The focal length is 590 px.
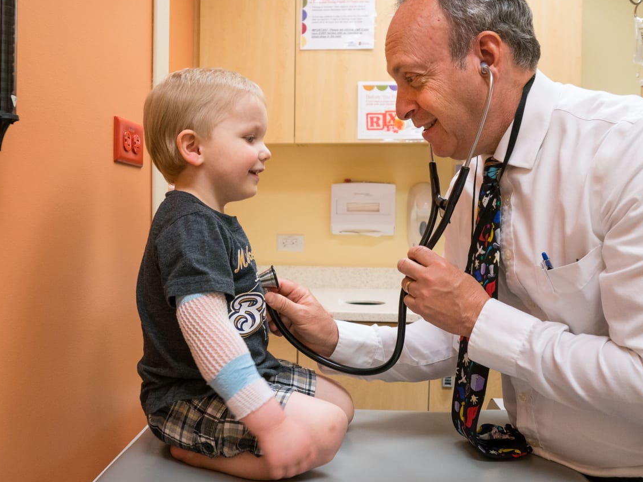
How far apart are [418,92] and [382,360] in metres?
0.56

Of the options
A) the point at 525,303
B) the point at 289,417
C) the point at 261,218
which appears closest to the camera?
the point at 289,417

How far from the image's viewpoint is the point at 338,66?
250cm

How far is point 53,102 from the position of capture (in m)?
1.09

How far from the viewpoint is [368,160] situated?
2855mm

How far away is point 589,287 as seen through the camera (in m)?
0.98

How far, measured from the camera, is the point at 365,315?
2.10m

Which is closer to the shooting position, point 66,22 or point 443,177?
point 66,22

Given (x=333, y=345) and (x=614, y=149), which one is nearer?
(x=614, y=149)

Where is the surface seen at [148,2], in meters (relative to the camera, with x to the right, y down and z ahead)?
(-0.46, -0.64, 1.56)

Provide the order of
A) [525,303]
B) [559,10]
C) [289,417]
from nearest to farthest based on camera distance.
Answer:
1. [289,417]
2. [525,303]
3. [559,10]

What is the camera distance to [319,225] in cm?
289

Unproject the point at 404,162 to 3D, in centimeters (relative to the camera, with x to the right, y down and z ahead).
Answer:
(40, -38, 284)

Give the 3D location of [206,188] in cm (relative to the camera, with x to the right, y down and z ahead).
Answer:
(-22, -10, 111)

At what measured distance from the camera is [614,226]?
0.94 m

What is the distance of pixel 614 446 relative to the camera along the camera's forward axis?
95 cm

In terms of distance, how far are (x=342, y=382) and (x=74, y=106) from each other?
1433 millimetres

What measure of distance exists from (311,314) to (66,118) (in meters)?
0.62

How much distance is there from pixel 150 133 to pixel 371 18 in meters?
1.60

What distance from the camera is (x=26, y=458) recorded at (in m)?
1.03

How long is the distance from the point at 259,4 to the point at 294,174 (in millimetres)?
787

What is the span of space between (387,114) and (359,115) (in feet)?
0.39
